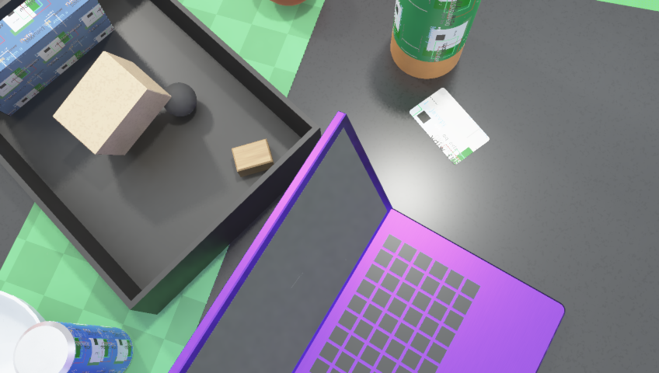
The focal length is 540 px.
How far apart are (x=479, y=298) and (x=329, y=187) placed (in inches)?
8.92

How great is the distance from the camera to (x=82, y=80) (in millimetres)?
561

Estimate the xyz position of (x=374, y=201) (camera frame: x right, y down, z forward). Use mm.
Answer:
(46, 16, 550)

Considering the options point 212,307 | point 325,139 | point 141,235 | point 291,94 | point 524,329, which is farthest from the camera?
point 291,94

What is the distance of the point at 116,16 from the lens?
696mm

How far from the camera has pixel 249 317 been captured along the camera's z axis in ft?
1.416

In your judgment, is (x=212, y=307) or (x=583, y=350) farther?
(x=583, y=350)

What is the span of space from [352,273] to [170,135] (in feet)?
0.898

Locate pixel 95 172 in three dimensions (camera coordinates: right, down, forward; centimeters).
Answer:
(-27.6, -1.7, 63.4)

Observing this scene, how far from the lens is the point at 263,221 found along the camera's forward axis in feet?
2.013

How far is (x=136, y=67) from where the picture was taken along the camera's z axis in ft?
1.985

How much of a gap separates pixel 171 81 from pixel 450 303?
423 mm

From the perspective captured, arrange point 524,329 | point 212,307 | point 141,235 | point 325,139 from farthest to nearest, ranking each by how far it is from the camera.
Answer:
point 141,235
point 524,329
point 325,139
point 212,307

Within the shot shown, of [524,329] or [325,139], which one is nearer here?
[325,139]

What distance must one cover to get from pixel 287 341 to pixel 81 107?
32.2 cm

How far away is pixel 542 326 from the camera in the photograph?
55.7 cm

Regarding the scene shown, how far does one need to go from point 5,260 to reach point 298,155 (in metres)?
0.358

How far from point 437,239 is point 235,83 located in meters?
0.307

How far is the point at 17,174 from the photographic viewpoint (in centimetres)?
55.9

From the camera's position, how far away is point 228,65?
0.642m

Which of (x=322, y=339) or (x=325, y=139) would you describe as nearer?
(x=325, y=139)

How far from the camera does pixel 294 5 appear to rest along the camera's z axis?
2.217ft

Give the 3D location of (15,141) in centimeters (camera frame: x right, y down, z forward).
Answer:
(-38.0, -5.5, 65.0)
